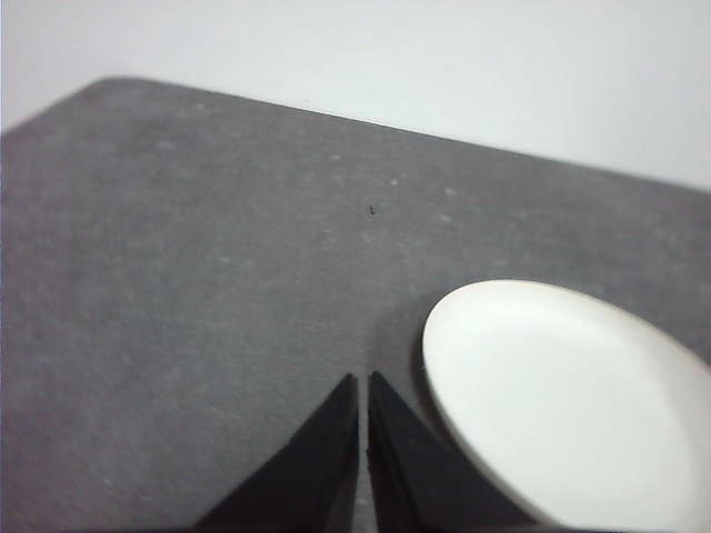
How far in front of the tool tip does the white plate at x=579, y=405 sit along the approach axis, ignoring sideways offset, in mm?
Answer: 156 millimeters.
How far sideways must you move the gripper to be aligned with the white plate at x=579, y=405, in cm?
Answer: Right: 13.1 centimeters.
